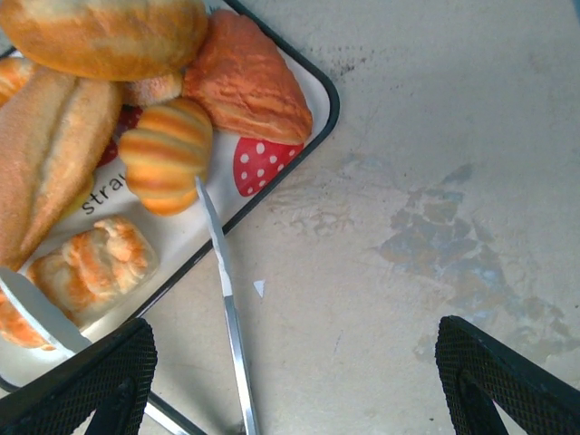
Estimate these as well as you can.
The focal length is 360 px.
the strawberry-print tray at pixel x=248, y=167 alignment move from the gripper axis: 4.1 centimeters left, 3.4 centimeters down
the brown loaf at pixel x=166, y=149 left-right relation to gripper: Left
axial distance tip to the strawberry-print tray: 22.5 centimeters
